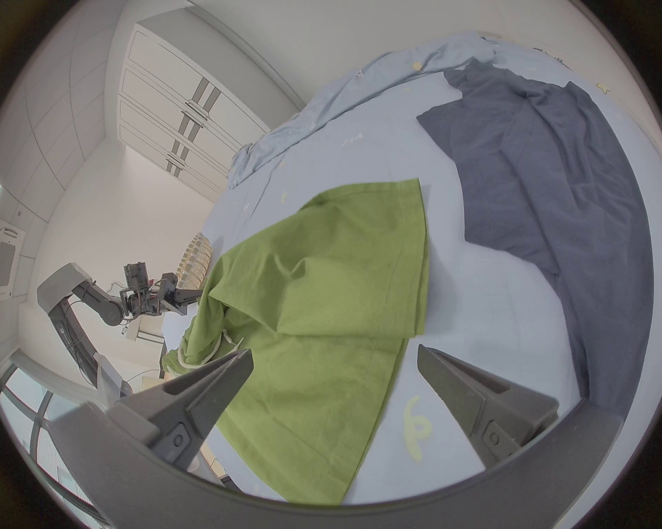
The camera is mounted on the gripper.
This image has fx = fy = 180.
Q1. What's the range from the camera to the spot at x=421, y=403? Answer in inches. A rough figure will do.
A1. 4

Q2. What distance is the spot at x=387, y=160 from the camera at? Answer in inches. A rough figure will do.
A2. 10

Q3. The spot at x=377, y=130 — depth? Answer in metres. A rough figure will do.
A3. 0.30

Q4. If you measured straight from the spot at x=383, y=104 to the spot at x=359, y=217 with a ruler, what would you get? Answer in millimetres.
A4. 393

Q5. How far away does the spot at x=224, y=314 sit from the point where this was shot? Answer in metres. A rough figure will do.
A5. 0.25

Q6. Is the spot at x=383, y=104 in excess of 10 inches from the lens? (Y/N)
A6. Y

